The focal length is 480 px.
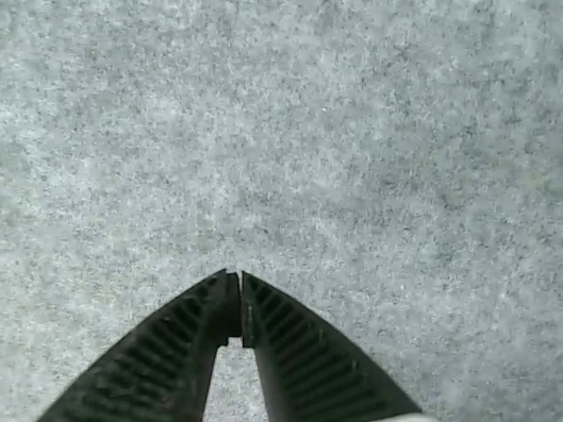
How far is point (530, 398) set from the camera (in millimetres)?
205

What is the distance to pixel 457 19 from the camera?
178 millimetres

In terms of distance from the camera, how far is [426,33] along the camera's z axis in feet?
0.587

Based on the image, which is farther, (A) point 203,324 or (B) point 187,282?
(B) point 187,282

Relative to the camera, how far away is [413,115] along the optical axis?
0.185m

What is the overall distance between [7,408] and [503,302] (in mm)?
225

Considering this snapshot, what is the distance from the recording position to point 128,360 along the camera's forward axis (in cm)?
9.6

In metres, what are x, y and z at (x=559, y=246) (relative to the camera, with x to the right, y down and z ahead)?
(0.109, 0.014, 0.193)

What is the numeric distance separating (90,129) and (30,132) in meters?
0.025

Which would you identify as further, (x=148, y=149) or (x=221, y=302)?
(x=148, y=149)

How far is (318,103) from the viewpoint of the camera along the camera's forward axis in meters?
0.186

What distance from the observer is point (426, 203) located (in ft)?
0.627

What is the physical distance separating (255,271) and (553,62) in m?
0.137

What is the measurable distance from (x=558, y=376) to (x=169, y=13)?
0.698 feet

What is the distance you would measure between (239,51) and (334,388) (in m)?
0.134

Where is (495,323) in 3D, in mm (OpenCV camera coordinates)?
(87, 46, 199)

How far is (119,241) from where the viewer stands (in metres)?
0.202

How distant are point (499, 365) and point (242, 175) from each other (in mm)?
132

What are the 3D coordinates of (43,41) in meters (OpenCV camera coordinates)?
(-0.092, -0.065, 0.187)

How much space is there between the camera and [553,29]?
6.96 inches

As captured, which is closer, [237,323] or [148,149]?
[237,323]
